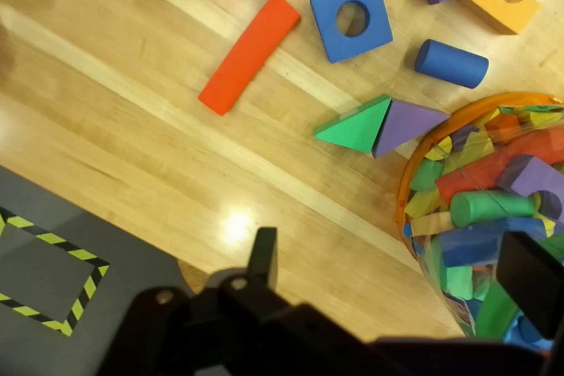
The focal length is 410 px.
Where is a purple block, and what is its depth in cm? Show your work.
Position in the image: (412, 119)
Opposite edges: (393, 100), (412, 138)
Apparent span = √((412 − 393)² + (138 − 100)²) = 42 px
True span ≈ 5.4 cm
Depth = focal length × true span ÷ apparent span = 410 × 5.4 ÷ 42 = 52.7 cm
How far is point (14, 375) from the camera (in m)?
1.981
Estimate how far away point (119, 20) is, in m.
0.483
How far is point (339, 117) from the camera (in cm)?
51.4
